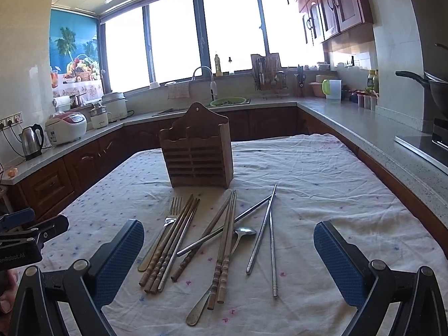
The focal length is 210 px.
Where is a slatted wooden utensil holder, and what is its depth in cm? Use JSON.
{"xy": [196, 146], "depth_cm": 43.0}
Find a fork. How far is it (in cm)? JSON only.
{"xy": [175, 207], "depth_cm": 39.3}
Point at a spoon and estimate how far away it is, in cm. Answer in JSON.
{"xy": [194, 316], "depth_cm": 17.6}
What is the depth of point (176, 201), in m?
0.417
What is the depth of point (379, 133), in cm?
51.4
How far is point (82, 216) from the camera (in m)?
0.378
